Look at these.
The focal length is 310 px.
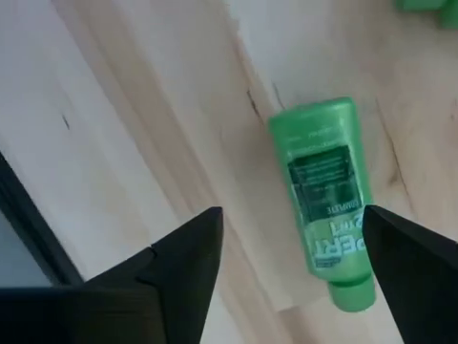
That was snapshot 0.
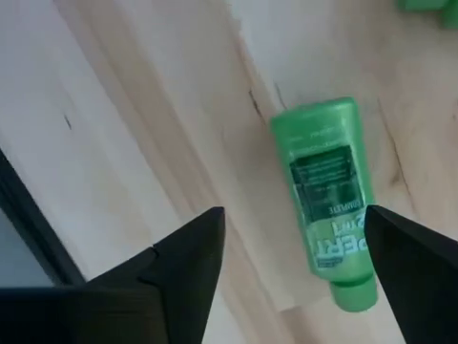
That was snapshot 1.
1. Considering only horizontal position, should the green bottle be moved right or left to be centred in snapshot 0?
left
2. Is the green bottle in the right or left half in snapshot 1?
right
